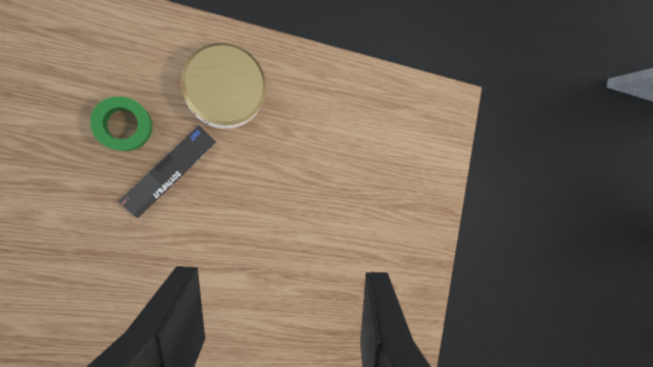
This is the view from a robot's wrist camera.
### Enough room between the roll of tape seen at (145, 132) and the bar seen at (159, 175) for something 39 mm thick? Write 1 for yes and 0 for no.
0

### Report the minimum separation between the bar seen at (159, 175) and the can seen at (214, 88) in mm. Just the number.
5

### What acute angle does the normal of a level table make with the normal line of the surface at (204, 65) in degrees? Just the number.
0

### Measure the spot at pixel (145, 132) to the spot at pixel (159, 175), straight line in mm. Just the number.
47

